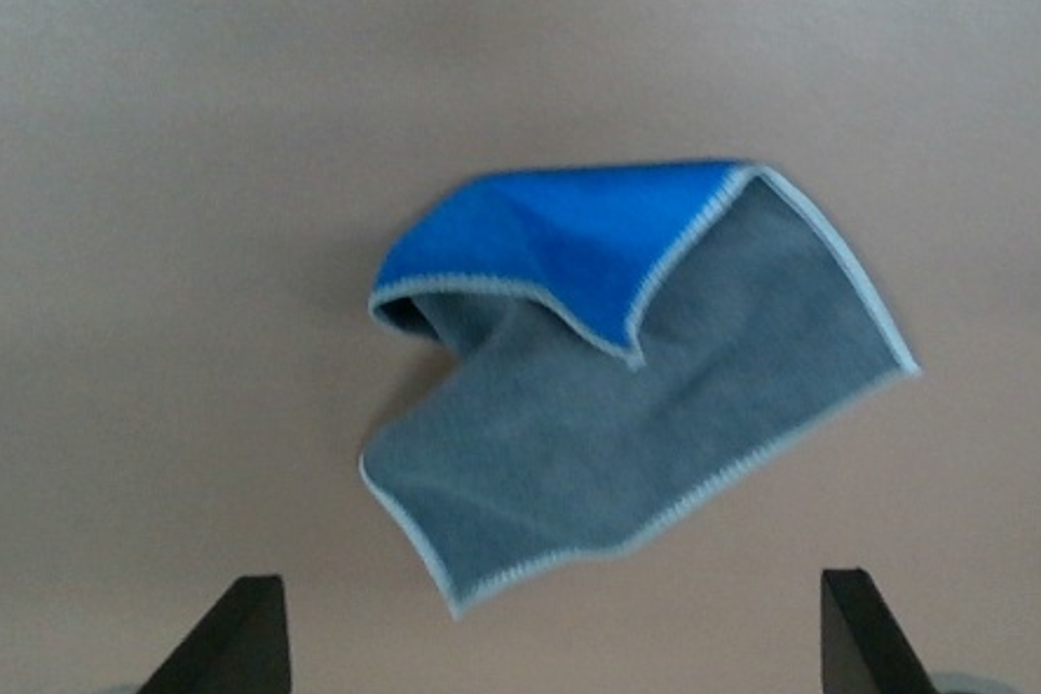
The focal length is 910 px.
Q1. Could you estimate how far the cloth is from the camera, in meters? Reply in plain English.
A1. Maybe 0.361 m.

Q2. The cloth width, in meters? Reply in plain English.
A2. Somewhere near 0.220 m.

